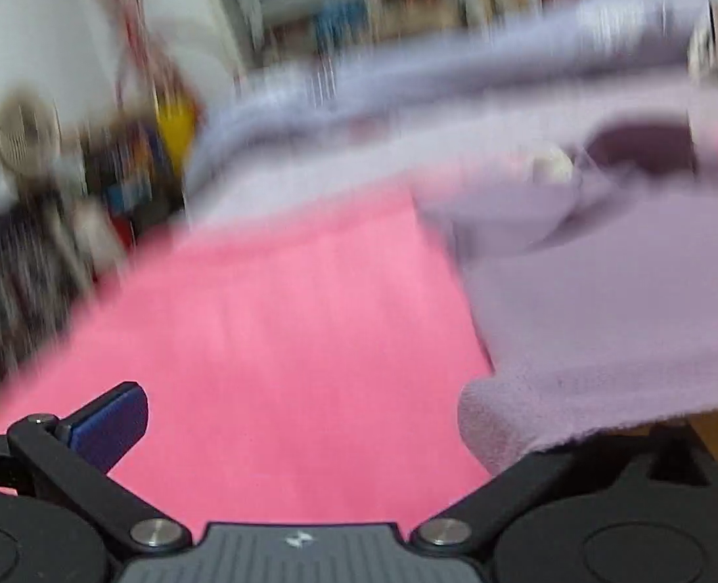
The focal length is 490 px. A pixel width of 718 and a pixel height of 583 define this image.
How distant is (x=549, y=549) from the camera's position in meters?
0.06

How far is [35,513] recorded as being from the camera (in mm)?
55

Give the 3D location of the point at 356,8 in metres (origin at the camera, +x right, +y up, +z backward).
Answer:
(0.022, 1.738, -2.674)

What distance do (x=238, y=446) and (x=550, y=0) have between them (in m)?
2.45

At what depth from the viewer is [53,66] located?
184.2cm

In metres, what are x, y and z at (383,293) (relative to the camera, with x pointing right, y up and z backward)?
(0.020, -0.001, -0.392)

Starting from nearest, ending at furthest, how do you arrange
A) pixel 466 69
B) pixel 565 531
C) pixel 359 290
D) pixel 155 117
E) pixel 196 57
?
1. pixel 565 531
2. pixel 359 290
3. pixel 466 69
4. pixel 155 117
5. pixel 196 57

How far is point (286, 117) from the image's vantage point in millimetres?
1049

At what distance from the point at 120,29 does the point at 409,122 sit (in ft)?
6.73

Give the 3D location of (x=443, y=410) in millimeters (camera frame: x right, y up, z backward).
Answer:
(45, -63, -255)

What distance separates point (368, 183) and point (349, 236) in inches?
8.36

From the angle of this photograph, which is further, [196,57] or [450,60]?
[196,57]

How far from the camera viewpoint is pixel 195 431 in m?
0.28

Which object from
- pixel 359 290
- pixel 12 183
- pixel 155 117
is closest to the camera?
pixel 359 290

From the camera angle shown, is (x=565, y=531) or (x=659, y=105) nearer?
(x=565, y=531)

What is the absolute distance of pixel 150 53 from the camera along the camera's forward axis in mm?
2193

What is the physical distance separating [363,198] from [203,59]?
2.17m

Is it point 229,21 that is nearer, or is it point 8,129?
point 8,129

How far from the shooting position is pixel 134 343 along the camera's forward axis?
0.40 meters

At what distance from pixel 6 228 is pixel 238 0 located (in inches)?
87.77

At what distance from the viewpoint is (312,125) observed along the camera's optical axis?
1052 millimetres

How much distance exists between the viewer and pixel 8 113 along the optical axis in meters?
1.08

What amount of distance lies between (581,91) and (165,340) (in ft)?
3.25
